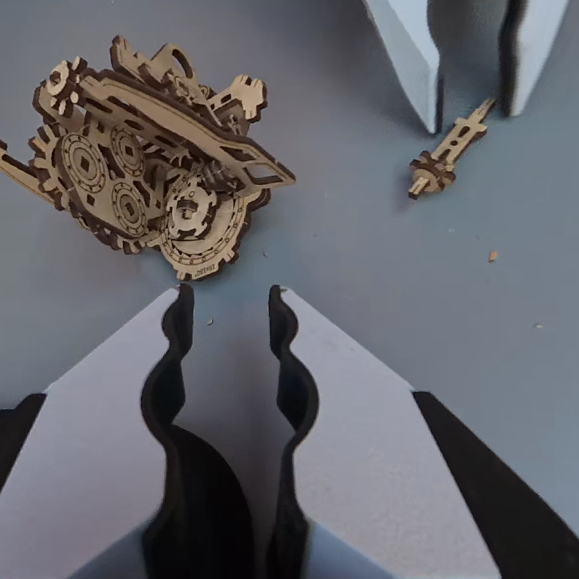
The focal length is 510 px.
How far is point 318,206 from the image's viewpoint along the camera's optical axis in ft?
0.663

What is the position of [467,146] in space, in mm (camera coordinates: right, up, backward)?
(61, 49, -195)

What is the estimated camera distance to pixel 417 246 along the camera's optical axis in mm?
185

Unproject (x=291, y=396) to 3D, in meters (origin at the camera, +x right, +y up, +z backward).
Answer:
(0.000, -0.023, -0.107)

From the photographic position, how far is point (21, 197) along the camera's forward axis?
0.242 metres

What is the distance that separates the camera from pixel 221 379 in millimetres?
177

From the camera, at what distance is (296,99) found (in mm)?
230

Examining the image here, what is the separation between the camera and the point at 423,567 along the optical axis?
0.064 metres

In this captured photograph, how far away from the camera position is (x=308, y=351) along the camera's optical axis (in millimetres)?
105

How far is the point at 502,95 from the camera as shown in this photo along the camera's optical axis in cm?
19.8

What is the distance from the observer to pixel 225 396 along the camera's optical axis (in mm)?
174
